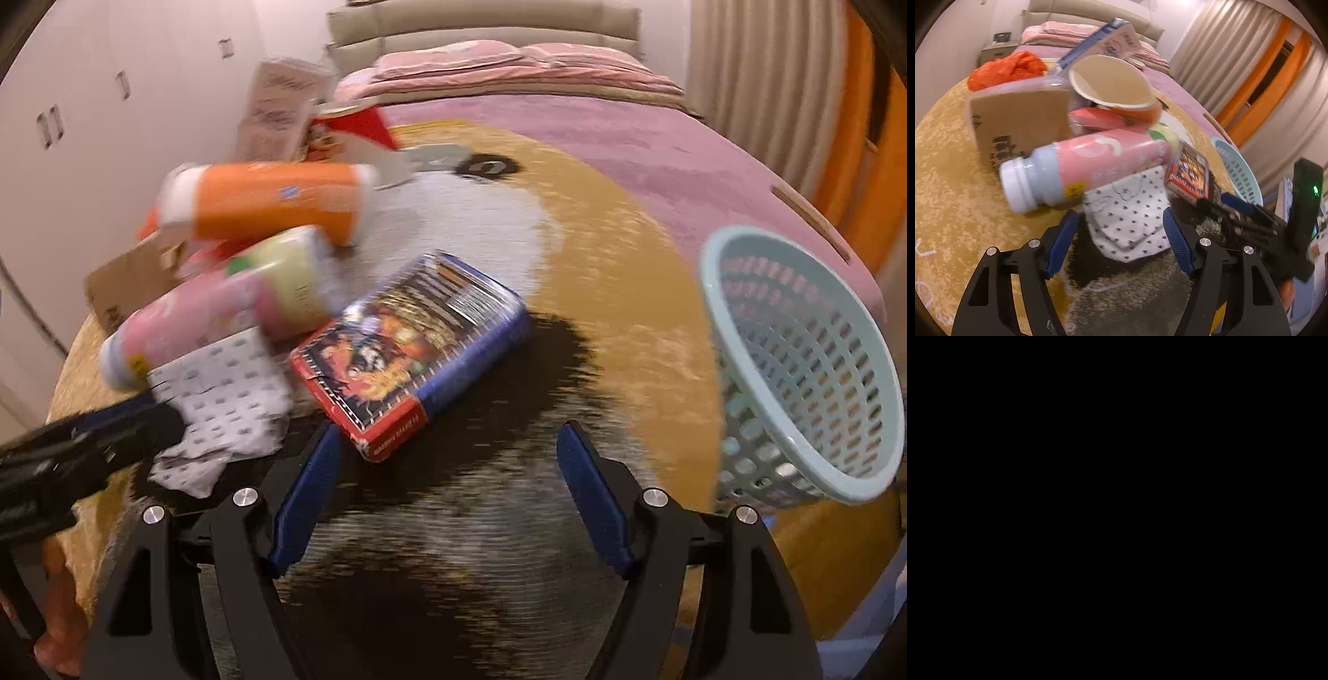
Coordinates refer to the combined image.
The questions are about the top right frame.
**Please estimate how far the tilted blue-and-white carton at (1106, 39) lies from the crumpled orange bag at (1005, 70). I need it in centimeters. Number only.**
13.4

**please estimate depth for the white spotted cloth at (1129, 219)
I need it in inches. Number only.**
5.3

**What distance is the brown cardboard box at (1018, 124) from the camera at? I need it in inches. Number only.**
3.6

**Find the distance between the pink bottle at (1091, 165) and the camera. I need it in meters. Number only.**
0.109

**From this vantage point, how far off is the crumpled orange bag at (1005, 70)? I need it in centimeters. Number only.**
12.9

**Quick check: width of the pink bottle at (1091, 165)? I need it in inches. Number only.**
1.6

